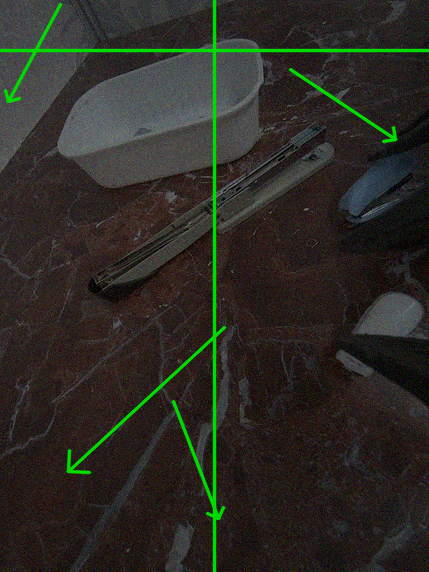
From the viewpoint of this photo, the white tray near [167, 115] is 388 millimeters away.
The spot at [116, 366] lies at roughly 228 millimeters from the camera.
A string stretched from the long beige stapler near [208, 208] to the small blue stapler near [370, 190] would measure 138 millimeters.
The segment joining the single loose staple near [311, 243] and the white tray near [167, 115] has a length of 317 millimeters.
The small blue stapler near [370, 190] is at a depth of 205 millimeters.
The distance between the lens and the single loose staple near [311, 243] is 234 millimeters.
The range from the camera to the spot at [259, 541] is 149 millimeters.
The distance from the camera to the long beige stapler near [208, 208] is 255 millimeters.
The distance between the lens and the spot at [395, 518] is 140 millimeters.
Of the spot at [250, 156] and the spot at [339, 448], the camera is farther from the spot at [250, 156].
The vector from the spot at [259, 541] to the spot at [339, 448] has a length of 76 millimeters.
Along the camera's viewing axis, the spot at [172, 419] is 194 millimeters out.
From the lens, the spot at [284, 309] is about 213 millimeters away.
